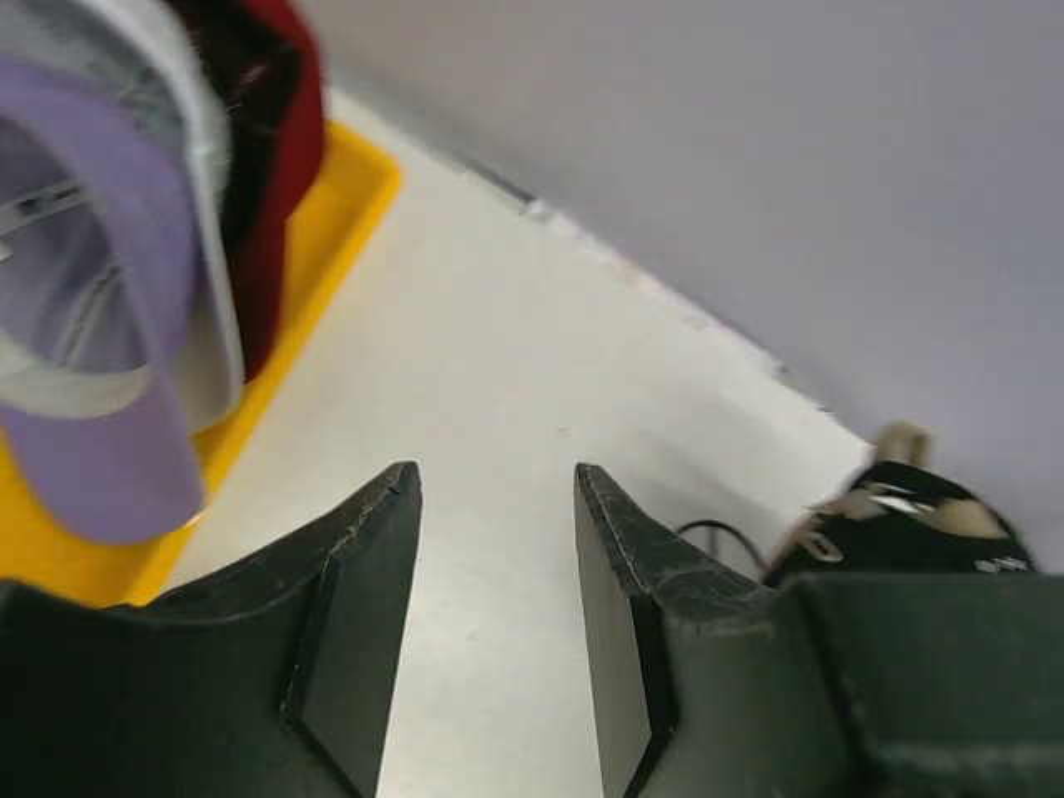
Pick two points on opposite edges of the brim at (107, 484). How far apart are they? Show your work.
Physical span ≈ 6.9 cm
Opposite edges: (95, 419), (118, 542)
Apparent span = √((118 − 95)² + (542 − 419)²) = 125 px
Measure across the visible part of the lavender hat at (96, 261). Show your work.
Physical span ≈ 23.5 cm
Opposite edges: (92, 88), (104, 541)
Apparent span = √((104 − 92)² + (541 − 88)²) = 453 px
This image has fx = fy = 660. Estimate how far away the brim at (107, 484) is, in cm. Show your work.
Distance from the camera = focal length × physical span / apparent span = 660 × 6.9 / 125 = 36.4 cm
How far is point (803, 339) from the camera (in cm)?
66.7
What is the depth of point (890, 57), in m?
0.39
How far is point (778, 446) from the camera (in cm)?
66.9
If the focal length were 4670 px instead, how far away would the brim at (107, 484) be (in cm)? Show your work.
Distance from the camera = focal length × physical span / apparent span = 4670 × 6.9 / 125 = 257.8 cm
